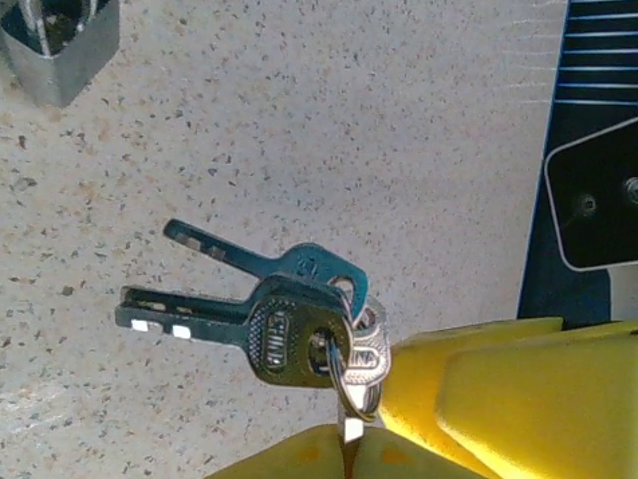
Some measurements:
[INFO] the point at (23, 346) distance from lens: 16.3 cm
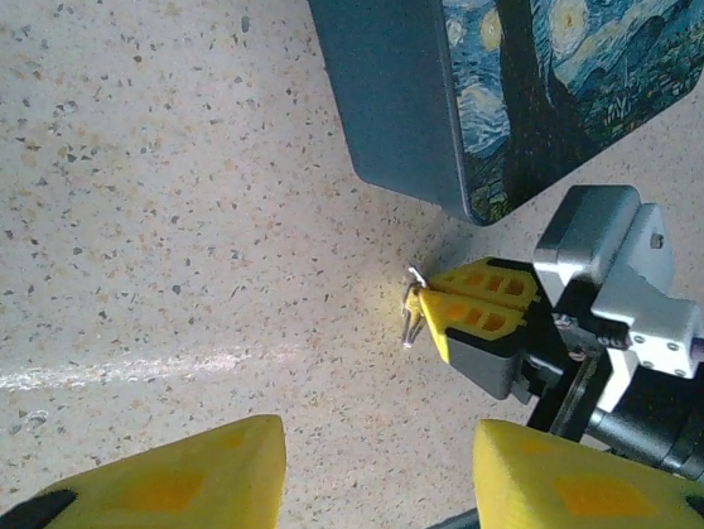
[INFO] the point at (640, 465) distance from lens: 6.9 cm
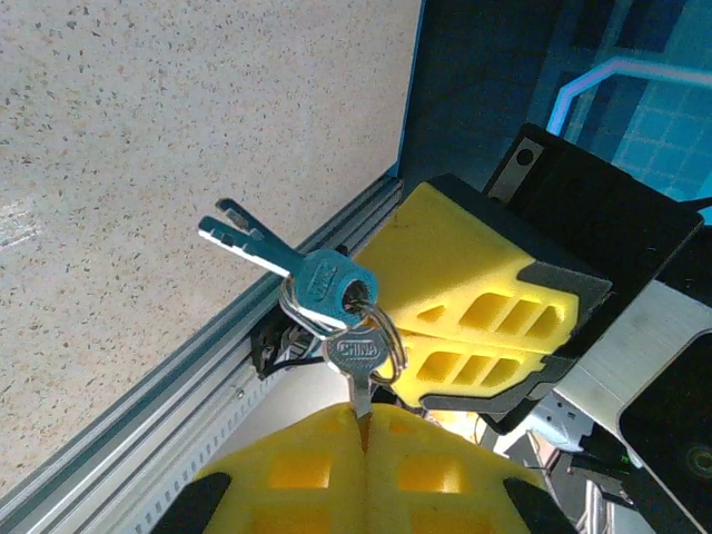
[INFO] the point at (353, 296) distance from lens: 9.0 cm
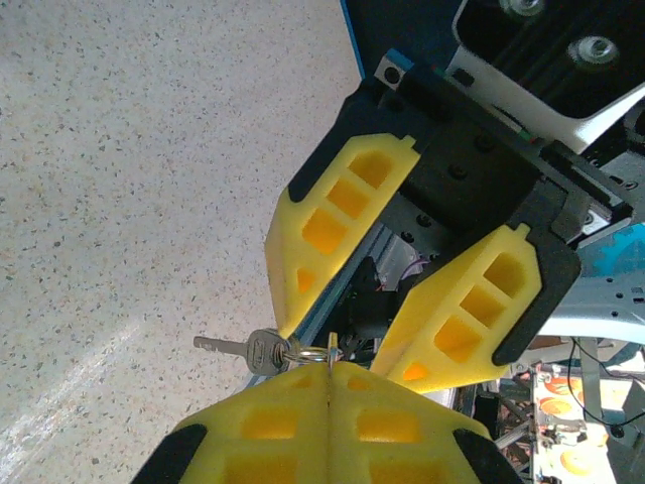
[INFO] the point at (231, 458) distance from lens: 5.7 cm
